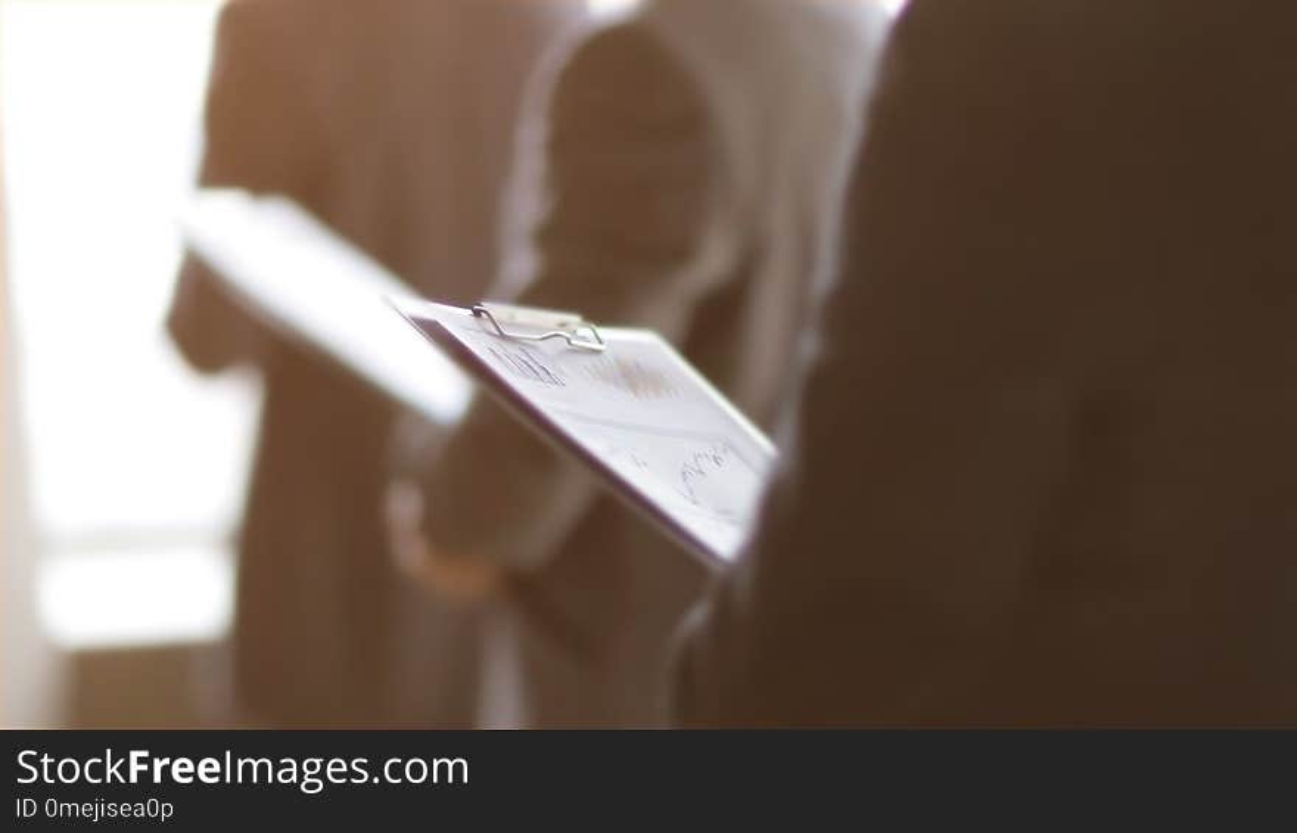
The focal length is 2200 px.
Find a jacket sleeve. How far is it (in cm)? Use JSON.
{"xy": [591, 274], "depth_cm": 212.5}
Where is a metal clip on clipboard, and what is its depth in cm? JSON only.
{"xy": [544, 323], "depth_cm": 143.9}
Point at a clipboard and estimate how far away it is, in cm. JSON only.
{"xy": [616, 413], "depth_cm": 142.2}
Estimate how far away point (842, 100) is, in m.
2.204
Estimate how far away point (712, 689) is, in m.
1.489
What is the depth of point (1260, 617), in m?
1.412
